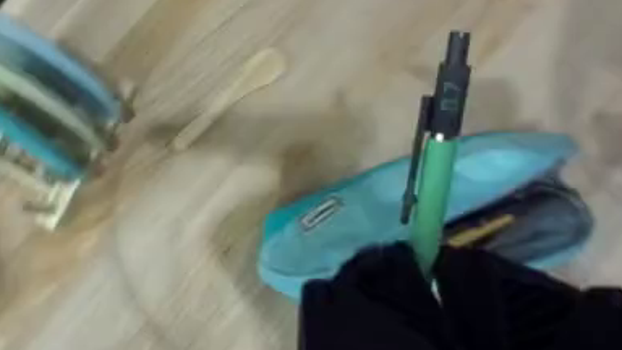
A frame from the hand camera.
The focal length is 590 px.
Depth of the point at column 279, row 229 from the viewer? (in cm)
Approx. 43.5 centimetres.
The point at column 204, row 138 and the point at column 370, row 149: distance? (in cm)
Approx. 13.1 centimetres.
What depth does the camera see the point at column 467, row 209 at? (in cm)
Approx. 38.4 centimetres.
